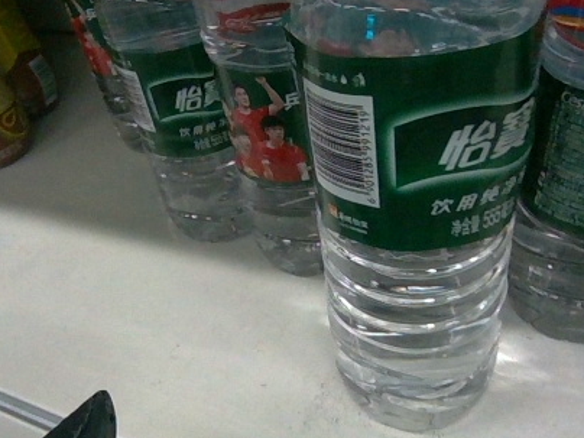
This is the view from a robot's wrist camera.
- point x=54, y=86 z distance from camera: 47.9 centimeters.
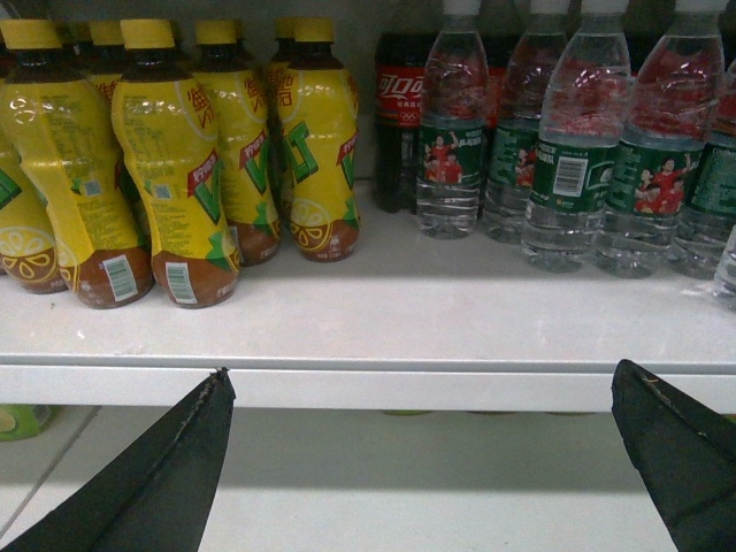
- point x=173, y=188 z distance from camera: 31.8 centimeters.
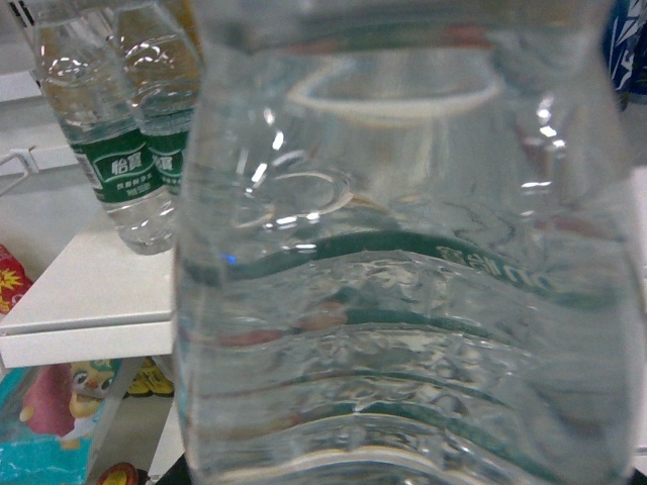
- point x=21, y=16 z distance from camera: 49.8 centimeters.
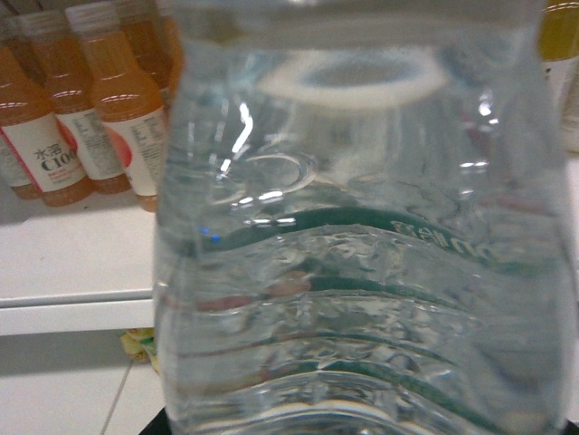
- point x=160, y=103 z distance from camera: 35.3 centimeters.
